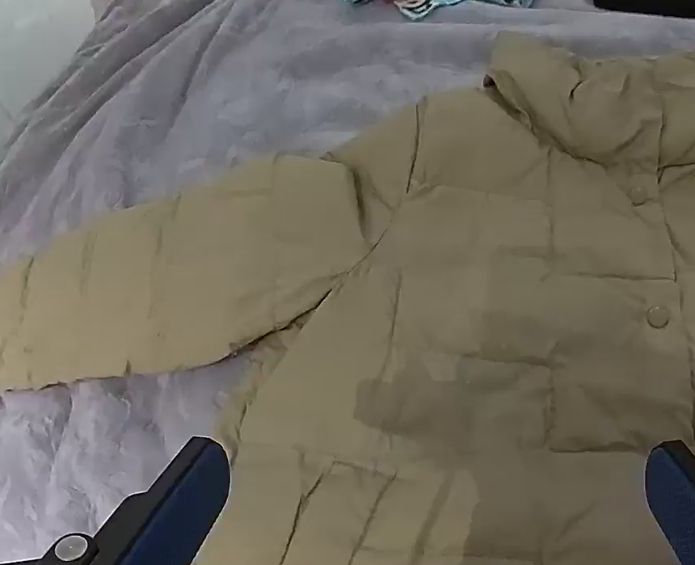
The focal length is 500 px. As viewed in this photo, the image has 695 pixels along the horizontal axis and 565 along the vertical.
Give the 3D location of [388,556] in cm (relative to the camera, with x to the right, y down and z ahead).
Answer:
(1.6, 13.8, 22.6)

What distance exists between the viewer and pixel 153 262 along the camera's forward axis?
0.38 metres

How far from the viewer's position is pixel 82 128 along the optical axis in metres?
0.57

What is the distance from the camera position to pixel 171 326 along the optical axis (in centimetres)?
34.5

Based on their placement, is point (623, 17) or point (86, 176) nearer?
point (623, 17)

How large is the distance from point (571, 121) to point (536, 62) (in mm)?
63

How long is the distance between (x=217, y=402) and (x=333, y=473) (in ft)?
0.34

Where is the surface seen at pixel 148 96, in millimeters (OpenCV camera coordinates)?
(-243, -217, 532)

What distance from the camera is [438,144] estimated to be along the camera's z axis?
0.36 m

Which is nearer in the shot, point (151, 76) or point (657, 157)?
point (657, 157)

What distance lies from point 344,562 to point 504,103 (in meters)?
0.34

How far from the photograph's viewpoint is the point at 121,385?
365 mm

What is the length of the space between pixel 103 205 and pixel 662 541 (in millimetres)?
530

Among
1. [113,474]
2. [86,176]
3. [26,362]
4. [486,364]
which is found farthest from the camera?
[86,176]

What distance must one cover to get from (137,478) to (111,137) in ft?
1.20

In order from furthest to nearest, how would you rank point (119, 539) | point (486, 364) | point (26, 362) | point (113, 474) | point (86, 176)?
point (86, 176) → point (26, 362) → point (113, 474) → point (486, 364) → point (119, 539)

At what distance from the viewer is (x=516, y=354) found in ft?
0.91

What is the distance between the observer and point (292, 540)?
244 mm

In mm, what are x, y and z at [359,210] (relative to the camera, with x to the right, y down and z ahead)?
(8, -51, 350)

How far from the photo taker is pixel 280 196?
0.36 meters

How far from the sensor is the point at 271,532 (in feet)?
0.82

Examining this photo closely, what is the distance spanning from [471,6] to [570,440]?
46.7 cm

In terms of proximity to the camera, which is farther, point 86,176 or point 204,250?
point 86,176
